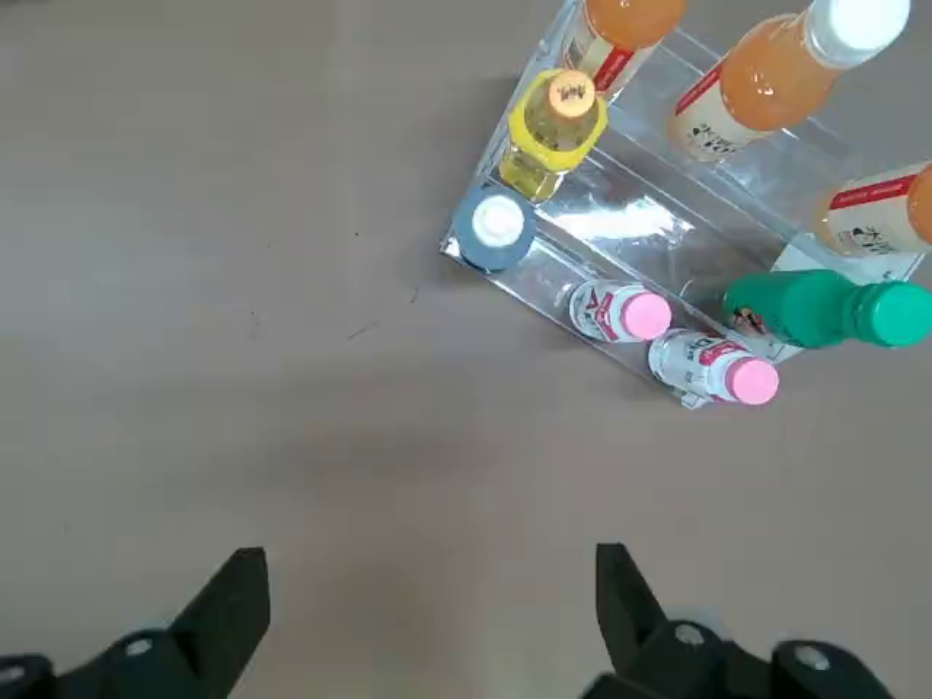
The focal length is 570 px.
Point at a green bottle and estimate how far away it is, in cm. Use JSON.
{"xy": [813, 309], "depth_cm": 43.4}
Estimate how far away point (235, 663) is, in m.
0.121
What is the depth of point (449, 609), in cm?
70.5
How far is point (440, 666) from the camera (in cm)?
71.4
